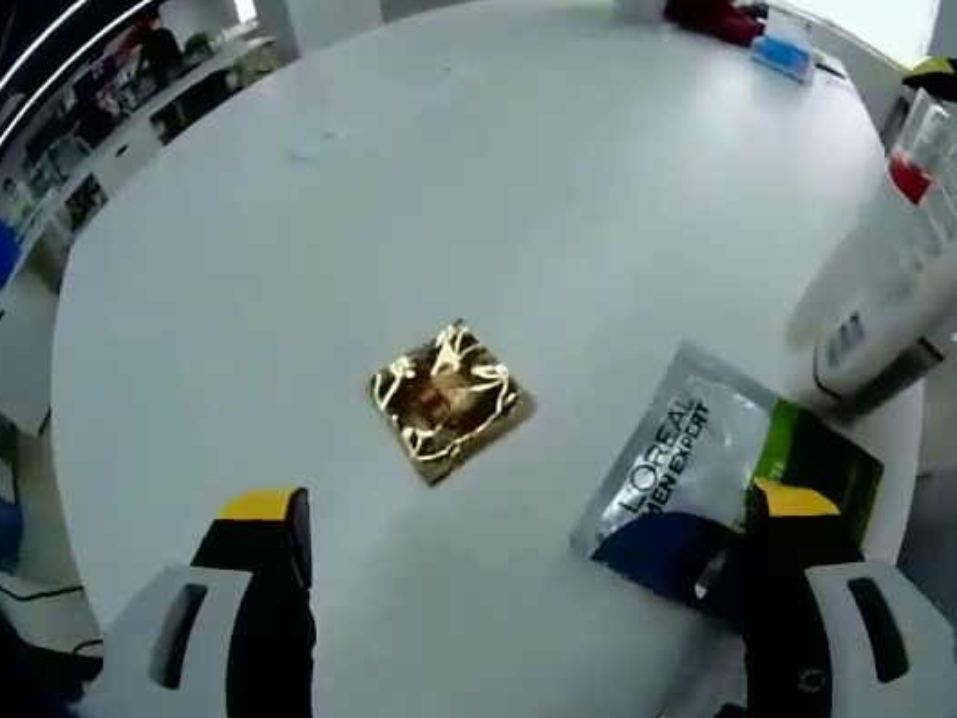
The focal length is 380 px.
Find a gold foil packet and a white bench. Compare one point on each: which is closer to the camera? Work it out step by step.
Gold foil packet: at (449, 400), depth: about 17.8 cm
White bench: at (444, 154), depth: about 29.6 cm
Depths: 17.8 < 29.6
Closer: gold foil packet
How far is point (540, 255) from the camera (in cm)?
22.6
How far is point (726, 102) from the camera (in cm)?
37.2
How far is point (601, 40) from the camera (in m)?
0.512
